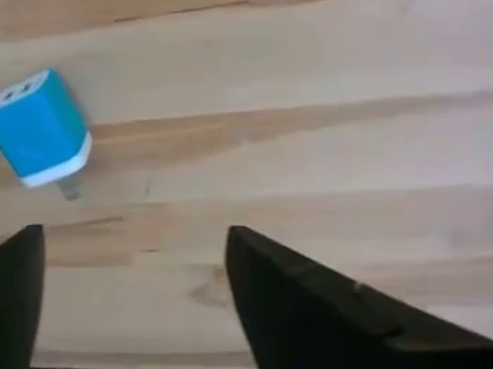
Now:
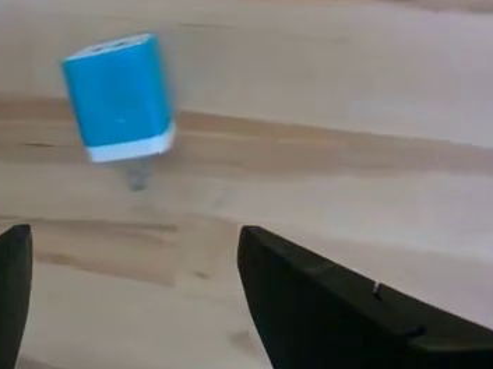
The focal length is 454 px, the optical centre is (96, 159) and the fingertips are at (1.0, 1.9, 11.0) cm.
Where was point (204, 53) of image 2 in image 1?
[99, 75]
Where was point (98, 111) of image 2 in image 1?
[22, 148]
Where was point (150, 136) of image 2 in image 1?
[67, 158]
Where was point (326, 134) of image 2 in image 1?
[215, 119]
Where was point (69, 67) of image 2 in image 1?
out of view
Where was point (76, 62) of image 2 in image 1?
out of view
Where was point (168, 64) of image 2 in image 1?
[72, 91]
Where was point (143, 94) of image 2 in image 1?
[56, 124]
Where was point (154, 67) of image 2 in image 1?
[60, 99]
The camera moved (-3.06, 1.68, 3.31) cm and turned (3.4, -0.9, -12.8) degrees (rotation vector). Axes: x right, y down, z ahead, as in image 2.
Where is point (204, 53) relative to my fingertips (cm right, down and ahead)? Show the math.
Same point in image 1: (99, 75)
Lens distortion: small
With the camera's turn undone = (99, 75) rotated by (-3.4, 0.9, 12.8) degrees = (121, 106)
Parallax in x = 121 - 204 = -83 px
Pixels from centre = 121 - 96 = 25 px
Depth = (focal length * move right - pixels from centre * move ahead) / parallax = (454 * (-3.06) - 25 * 3.31) / (-83) = (-1389.24 - 82.75) / (-83) = -1471.99 / (-83) = 17.7 cm
Right of the camera = (x - centre x) * depth / focal length = (204 - 96) * 17.7 / 454 = 4.2 cm
Down from the camera = (y - centre y) * depth / focal length = (53 - 159) * 17.7 / 454 = -4.1 cm
Offset = (right, down, depth) - fingertips = (4.2, -4.1, 17.7) - (1.0, 1.9, 11.0) = (3.2, -6.0, 6.7) cm
Between the fingers? no
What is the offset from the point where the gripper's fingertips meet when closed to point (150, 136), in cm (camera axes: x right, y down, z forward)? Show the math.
Same point in image 1: (67, 158)
Lens distortion: small
With the camera's turn undone = (67, 158) rotated by (-3.4, 0.9, 12.8) degrees = (72, 179)
Parallax in x = 72 - 150 = -78 px
Pixels from centre = 72 - 96 = -24 px
Depth = (focal length * move right - pixels from centre * move ahead) / parallax = (454 * (-3.06) - (-24) * 3.31) / (-78) = (-1389.24 - (-79.44)) / (-78) = -1309.8 / (-78) = 16.8 cm
Right of the camera = (x - centre x) * depth / focal length = (150 - 96) * 16.8 / 454 = 2.0 cm
Down from the camera = (y - centre y) * depth / focal length = (136 - 159) * 16.8 / 454 = -0.9 cm
Offset = (right, down, depth) - fingertips = (2.0, -0.9, 16.8) - (1.0, 1.9, 11.0) = (1.0, -2.8, 5.8) cm
Between the fingers? no
